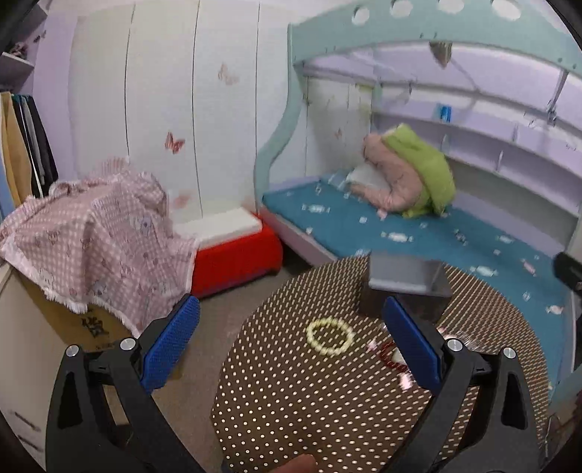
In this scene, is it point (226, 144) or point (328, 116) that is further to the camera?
point (328, 116)

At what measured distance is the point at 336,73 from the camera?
4.508 feet

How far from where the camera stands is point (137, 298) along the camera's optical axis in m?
0.55

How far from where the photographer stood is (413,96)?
1.40 m

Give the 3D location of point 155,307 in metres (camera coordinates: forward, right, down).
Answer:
(0.632, -0.446, 0.234)

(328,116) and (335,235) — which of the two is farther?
(328,116)

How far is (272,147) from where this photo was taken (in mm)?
1429

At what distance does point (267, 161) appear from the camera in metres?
1.46

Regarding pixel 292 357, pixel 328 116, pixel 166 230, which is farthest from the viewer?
pixel 328 116

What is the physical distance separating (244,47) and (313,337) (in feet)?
4.93

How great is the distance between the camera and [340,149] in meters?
1.75

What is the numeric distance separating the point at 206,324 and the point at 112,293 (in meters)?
0.68

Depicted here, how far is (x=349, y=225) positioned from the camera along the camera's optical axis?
3.894 feet

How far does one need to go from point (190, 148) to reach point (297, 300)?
1.16 metres

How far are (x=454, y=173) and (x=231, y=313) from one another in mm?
1808

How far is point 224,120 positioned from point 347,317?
1.28 metres

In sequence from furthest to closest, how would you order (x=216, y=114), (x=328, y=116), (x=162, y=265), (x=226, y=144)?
(x=328, y=116), (x=226, y=144), (x=216, y=114), (x=162, y=265)

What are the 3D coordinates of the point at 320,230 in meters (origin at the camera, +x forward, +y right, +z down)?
(1.146, 0.150, -0.031)

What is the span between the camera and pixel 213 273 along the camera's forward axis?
118.5cm

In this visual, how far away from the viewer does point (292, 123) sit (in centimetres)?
141.8

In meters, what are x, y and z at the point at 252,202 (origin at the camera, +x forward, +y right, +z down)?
(1.550, -0.267, -0.234)

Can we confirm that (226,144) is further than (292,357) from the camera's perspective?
Yes

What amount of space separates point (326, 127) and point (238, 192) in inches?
32.71
